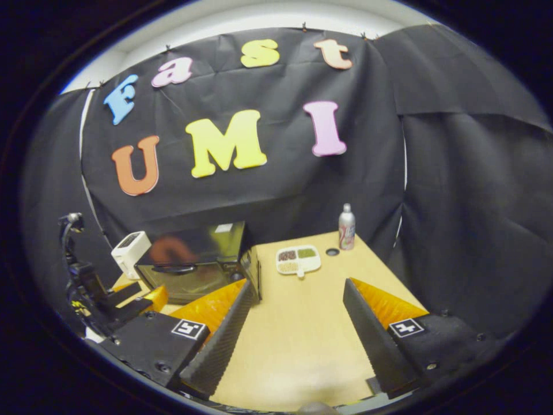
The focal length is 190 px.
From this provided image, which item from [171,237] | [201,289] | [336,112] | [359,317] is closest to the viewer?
[359,317]

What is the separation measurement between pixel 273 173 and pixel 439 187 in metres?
0.774

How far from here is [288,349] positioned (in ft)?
0.982

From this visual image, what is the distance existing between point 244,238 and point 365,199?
0.650m

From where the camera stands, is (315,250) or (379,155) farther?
(379,155)

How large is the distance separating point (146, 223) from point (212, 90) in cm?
83.5

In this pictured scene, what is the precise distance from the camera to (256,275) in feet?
1.711

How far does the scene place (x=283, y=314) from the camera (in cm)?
41.4

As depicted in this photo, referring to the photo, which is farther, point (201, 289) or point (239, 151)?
point (239, 151)

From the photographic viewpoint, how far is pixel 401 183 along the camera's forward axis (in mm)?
827

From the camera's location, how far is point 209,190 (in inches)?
31.63

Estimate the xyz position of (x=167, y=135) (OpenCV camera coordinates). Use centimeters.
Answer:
(-52.3, -38.1, 69.1)

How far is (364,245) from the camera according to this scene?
2.140 ft

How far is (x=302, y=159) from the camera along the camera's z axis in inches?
31.24

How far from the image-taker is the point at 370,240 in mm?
920

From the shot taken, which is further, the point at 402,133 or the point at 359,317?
the point at 402,133

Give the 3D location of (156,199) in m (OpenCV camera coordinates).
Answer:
(-0.603, -0.047, 0.776)

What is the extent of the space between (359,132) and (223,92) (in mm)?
701

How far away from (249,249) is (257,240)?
0.351 meters

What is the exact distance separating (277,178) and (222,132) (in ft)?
1.175

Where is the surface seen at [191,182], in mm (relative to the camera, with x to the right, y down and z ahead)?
(-393, -130, 774)

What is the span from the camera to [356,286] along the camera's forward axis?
117mm

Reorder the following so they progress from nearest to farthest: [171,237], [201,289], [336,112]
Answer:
[201,289] → [171,237] → [336,112]
